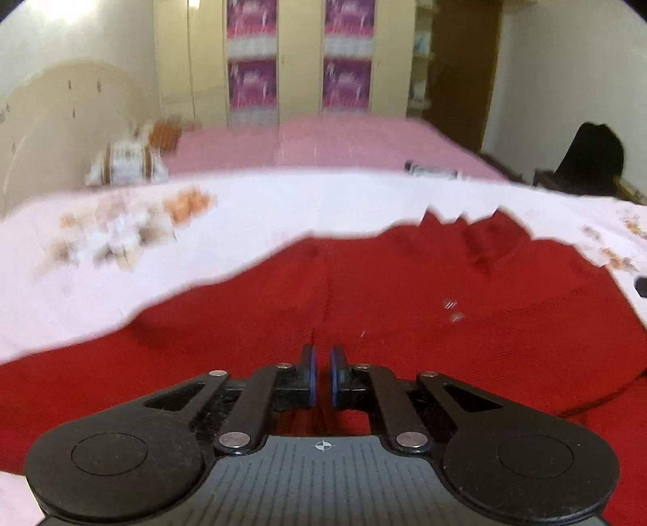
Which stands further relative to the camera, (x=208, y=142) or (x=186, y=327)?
(x=208, y=142)

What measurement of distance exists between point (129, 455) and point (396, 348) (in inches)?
6.48

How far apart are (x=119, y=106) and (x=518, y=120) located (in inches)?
135.33

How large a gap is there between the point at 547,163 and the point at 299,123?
2273 mm

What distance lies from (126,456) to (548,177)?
2.420 meters

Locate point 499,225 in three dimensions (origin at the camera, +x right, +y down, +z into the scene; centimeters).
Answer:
(19.4, -6.1, 29.0)

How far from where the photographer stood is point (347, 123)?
1557mm

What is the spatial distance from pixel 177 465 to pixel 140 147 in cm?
143.0

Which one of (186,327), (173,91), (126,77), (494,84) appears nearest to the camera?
(186,327)

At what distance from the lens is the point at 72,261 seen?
0.248 meters

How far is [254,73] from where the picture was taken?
190.4 centimetres

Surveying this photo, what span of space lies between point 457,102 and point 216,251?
3.316 metres

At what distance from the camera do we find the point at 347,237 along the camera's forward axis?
273mm

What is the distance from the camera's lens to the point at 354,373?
0.107m

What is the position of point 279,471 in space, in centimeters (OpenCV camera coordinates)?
(-0.9, 3.9, 5.2)

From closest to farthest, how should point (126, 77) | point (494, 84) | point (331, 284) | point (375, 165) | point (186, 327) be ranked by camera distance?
point (186, 327) < point (331, 284) < point (375, 165) < point (126, 77) < point (494, 84)

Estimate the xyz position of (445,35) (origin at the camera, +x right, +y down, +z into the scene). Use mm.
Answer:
(1186, -2398, 2046)

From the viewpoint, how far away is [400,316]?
0.207 meters

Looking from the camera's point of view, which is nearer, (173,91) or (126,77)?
(126,77)

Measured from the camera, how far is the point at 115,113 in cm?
123.2

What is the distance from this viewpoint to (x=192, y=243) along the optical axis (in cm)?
27.7

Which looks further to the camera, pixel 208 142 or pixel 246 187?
pixel 208 142

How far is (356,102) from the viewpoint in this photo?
216.4 cm
